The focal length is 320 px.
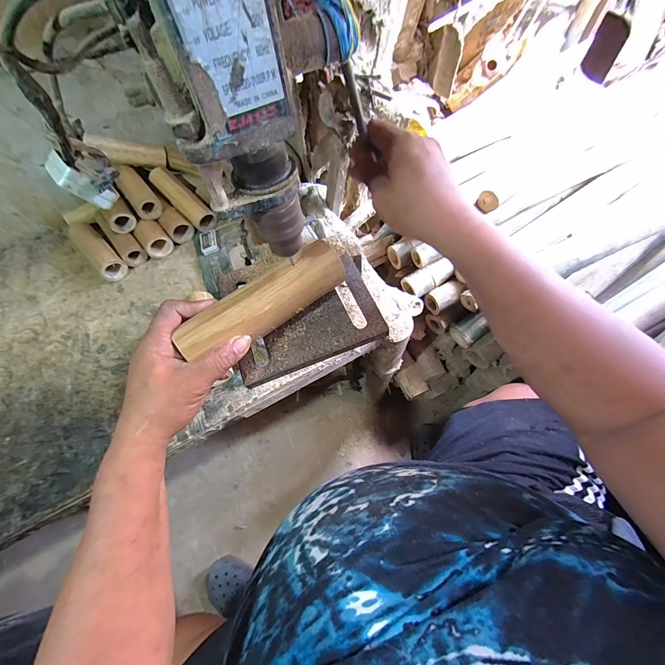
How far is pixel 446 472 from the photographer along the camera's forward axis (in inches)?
14.08

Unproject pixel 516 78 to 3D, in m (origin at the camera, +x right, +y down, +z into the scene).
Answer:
(0.740, -1.020, 1.281)

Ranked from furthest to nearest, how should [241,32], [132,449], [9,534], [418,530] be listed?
[9,534] → [418,530] → [132,449] → [241,32]

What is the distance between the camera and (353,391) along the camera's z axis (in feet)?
3.498

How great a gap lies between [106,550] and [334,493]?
21.4cm

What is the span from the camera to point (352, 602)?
264 millimetres

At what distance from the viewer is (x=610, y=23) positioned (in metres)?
0.378

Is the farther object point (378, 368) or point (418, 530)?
point (378, 368)

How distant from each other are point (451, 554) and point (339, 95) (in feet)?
2.012

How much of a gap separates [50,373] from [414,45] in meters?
1.382

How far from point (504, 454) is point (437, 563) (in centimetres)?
28.6

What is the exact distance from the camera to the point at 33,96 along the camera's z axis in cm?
23.9

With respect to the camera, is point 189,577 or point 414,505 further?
point 189,577

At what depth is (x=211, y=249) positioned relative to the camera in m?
0.719

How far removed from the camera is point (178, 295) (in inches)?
26.76

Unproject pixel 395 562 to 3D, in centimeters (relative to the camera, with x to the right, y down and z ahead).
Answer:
(5.4, 19.9, 27.5)

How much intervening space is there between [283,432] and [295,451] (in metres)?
0.069

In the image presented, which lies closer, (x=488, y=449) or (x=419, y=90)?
(x=488, y=449)

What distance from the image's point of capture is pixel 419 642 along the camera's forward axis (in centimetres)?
22.1

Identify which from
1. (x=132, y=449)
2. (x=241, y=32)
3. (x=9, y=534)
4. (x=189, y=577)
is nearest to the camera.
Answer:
(x=241, y=32)

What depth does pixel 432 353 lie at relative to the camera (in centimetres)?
87.6

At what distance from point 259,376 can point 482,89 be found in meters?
1.188

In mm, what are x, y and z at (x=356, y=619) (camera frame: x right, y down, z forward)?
(19, 229, 254)
